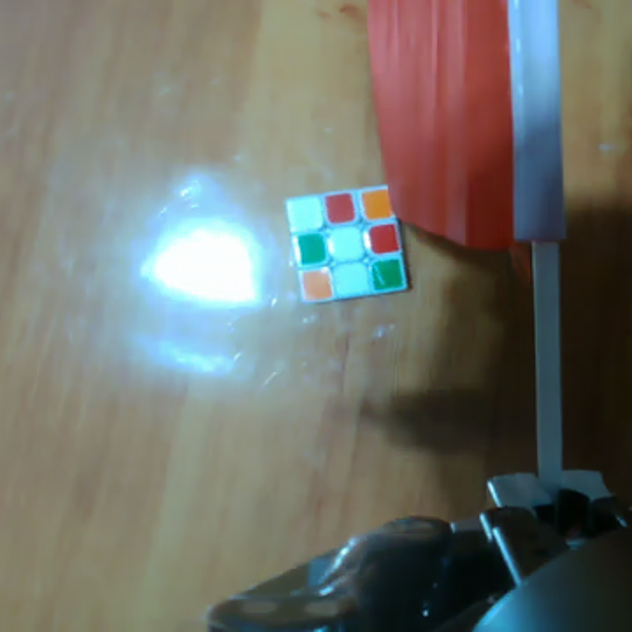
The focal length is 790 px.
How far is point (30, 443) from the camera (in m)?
0.443
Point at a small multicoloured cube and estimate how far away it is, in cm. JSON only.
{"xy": [350, 262], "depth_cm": 40.7}
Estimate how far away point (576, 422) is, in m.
0.483
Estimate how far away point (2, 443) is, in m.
0.442
